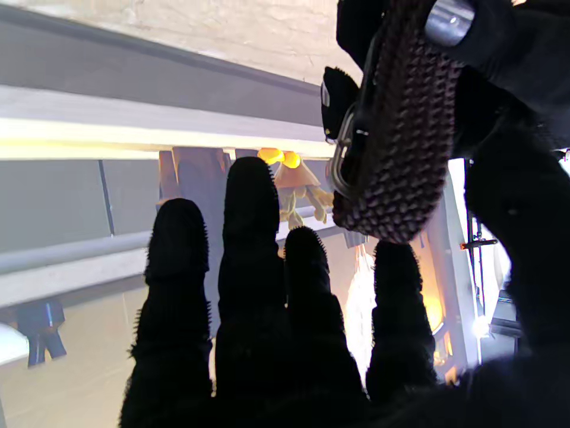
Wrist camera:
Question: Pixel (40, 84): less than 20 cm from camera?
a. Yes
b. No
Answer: b

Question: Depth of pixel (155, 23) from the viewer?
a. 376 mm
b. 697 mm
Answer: a

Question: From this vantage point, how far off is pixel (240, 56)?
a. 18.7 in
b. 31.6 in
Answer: a

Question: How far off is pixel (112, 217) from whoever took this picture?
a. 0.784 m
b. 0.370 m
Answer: b

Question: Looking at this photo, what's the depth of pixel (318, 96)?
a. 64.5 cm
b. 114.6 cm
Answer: a

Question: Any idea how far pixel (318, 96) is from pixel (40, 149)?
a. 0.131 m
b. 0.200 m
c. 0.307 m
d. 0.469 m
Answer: d

